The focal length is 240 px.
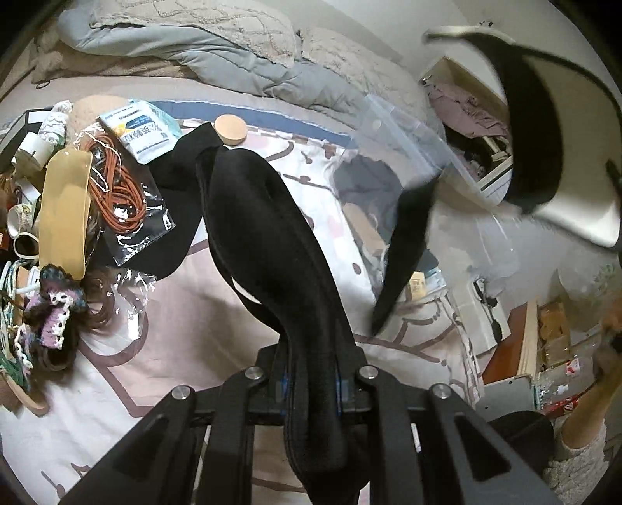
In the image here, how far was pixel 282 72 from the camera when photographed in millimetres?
536

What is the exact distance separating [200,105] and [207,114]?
0.047 metres

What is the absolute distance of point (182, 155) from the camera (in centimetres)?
12.6

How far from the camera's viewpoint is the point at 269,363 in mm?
88

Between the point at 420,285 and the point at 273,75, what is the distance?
2.225 ft

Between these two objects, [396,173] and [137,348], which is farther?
[396,173]

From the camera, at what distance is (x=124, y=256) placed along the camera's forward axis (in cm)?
18.0

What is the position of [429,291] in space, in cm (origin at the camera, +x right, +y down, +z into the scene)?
(22.8, 4.9, 40.8)

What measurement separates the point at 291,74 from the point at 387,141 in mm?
480

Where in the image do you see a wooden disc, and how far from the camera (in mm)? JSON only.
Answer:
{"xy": [230, 129], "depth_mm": 367}

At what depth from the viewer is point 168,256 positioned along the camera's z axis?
0.230m

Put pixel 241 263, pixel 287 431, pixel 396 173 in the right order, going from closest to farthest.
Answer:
pixel 287 431 → pixel 241 263 → pixel 396 173

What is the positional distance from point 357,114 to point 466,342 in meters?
0.827

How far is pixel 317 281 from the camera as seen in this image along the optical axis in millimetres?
98

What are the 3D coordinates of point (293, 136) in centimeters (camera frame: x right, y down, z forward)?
(-3.3, -28.1, 46.5)

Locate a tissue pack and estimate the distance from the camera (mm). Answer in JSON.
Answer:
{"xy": [140, 132], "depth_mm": 172}

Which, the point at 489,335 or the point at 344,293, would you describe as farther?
the point at 489,335

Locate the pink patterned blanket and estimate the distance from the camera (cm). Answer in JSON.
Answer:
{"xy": [187, 334], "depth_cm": 21.7}

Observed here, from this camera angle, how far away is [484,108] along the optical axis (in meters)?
0.919

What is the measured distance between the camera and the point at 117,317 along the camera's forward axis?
0.594ft
